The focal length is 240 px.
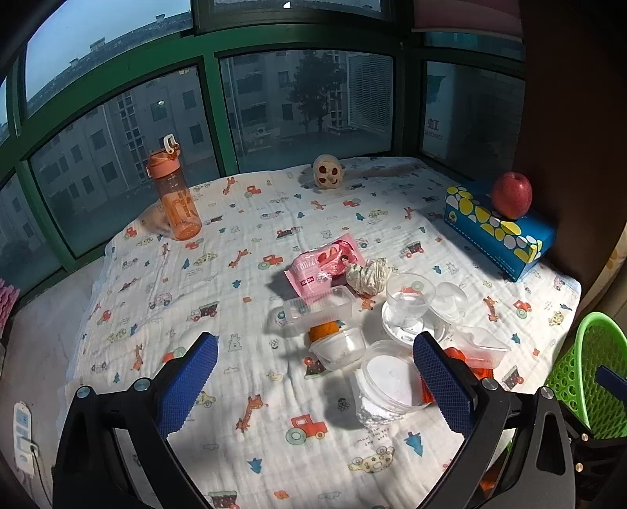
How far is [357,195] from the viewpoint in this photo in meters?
0.573

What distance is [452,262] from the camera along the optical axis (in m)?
0.379

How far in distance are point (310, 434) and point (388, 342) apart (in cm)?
14.5

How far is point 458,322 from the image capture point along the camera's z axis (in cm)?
29.2

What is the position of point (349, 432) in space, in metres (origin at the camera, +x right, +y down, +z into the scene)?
(0.039, 0.176, 0.210)

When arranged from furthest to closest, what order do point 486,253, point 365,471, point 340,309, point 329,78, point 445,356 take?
point 329,78, point 486,253, point 340,309, point 365,471, point 445,356

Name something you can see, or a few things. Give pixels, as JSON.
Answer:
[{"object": "window", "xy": [118, 157]}]

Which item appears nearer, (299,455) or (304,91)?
(299,455)

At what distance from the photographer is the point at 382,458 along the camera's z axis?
18.2cm

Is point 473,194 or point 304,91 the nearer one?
point 473,194

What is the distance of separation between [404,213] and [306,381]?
0.409 metres

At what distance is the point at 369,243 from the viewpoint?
0.437 meters

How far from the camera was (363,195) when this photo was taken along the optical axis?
0.574 metres

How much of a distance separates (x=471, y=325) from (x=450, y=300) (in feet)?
0.166

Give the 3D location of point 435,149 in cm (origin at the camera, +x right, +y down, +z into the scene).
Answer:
(54.5, -52.3, 88.4)

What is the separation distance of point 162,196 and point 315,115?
1.549 feet

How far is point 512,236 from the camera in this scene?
300 millimetres

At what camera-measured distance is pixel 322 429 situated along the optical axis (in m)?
0.213
